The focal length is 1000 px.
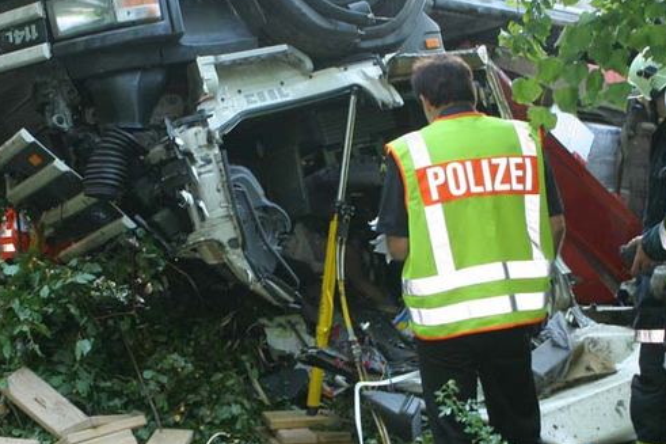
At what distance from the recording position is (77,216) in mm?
4322

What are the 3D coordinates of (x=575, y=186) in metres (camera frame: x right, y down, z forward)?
(1.43, -0.21, 5.81)

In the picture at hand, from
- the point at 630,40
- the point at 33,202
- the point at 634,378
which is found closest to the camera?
the point at 630,40

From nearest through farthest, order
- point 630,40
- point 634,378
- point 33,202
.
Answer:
point 630,40 → point 634,378 → point 33,202

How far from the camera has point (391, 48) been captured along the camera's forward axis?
4.92 m

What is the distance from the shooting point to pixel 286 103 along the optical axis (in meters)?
4.42

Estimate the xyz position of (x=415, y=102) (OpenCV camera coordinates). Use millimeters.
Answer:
(435, -627, 5221)

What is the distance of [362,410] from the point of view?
437 cm

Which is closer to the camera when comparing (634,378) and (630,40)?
(630,40)

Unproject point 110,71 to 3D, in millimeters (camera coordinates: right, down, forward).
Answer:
(-917, -622, 4138)

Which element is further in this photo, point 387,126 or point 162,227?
point 387,126

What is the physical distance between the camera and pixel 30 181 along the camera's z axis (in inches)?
165

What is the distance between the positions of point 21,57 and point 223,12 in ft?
2.89

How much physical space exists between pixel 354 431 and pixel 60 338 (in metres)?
1.42

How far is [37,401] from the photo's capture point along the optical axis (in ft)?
13.8

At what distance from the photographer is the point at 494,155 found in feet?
9.40

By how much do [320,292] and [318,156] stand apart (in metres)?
0.72

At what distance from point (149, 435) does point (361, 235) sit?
1.79 meters

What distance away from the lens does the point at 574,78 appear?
249 centimetres

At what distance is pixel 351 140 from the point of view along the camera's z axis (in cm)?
481

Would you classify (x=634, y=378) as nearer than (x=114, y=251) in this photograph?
Yes

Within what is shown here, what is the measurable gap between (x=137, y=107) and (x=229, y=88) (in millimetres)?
404

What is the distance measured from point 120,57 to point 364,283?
6.65 ft
